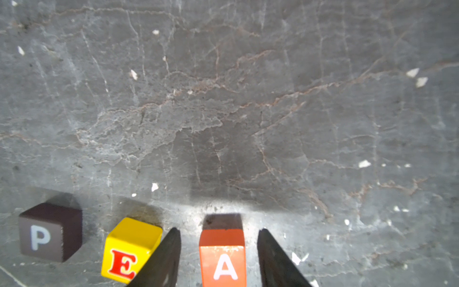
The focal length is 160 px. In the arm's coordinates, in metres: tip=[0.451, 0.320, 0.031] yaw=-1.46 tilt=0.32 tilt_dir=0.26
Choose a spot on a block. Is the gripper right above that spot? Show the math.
Block: pixel (222, 258)
Spot straight below the gripper: (223, 218)
Error right in the image ≈ 0.000 m
Error up in the image ≈ -0.014 m
Image right, in the arm's axes = (cos(yaw), sin(yaw)) = (cos(-1.46), sin(-1.46)) = (0.111, -0.994)
Image up, in the arm's axes = (-sin(yaw), cos(yaw)) = (0.994, 0.111)
Move = error right × image right + error up × image up = 0.000 × (0.111, -0.994) + (-0.014) × (0.994, 0.111) = (-0.014, -0.002) m
New position = tip + move = (0.451, 0.320) + (-0.014, -0.002) = (0.437, 0.318) m
Length of the move = √((-0.014)² + (-0.002)²) = 0.014 m
Lined up (within 0.02 m)? 0.014 < 0.02, so yes
